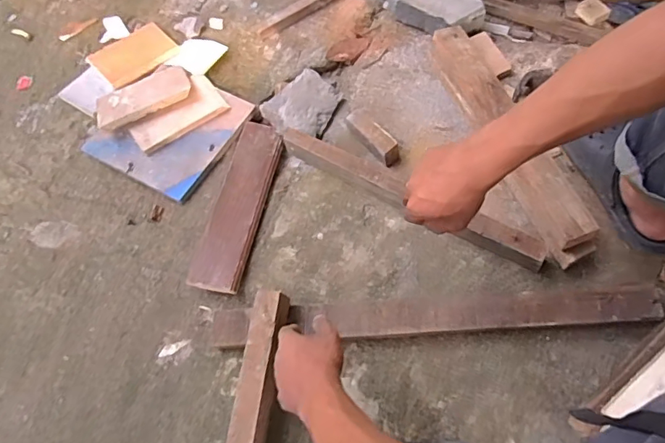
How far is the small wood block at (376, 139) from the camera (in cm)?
93.6
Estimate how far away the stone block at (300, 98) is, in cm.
97.9
